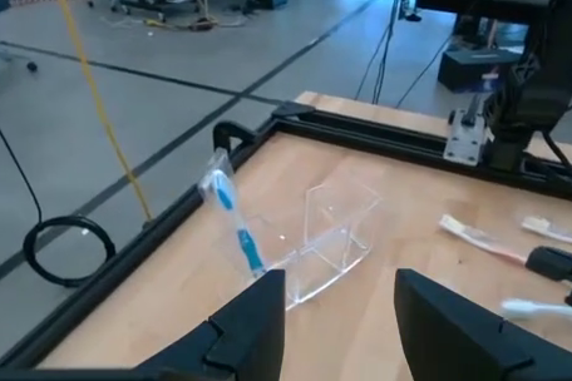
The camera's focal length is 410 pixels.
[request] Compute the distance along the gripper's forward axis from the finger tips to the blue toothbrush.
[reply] 26.8 cm.
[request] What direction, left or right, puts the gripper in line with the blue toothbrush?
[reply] Left.
